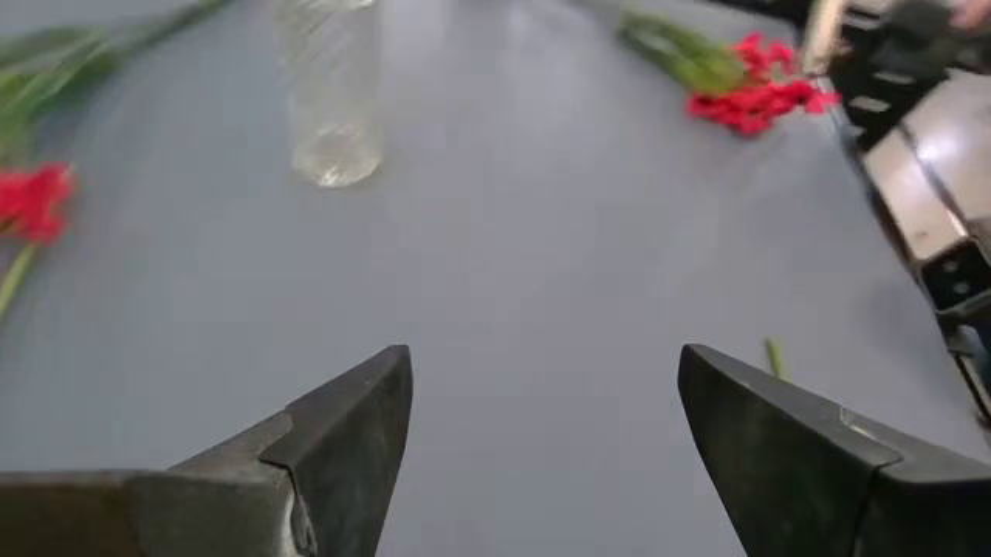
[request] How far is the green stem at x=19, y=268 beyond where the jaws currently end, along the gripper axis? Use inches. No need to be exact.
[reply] 5
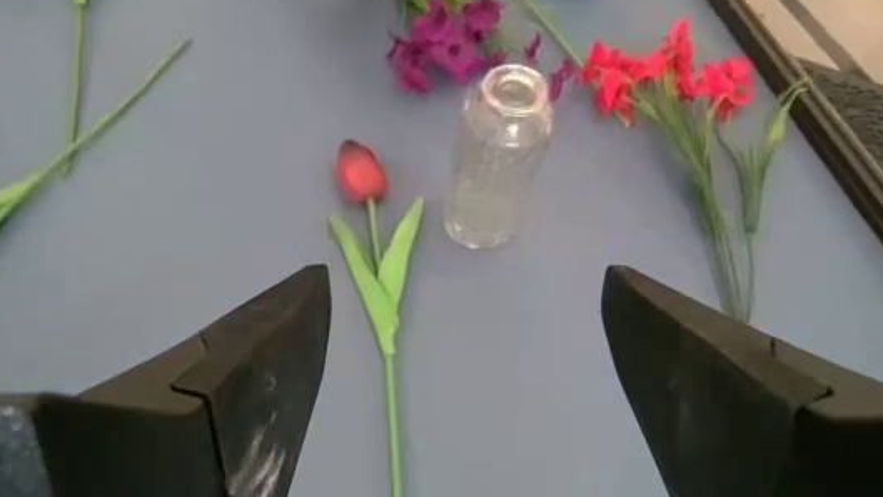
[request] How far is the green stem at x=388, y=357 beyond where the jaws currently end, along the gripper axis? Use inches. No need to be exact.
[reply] 7
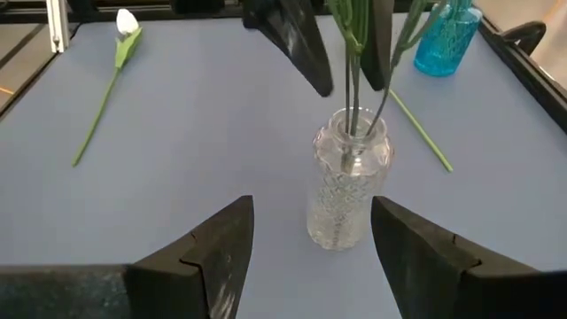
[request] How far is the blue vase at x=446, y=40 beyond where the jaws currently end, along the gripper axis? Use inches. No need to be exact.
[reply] 13
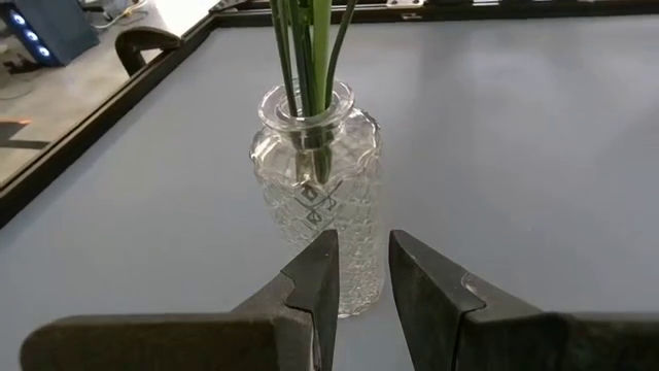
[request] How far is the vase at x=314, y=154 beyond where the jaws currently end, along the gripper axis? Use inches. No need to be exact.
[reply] 1
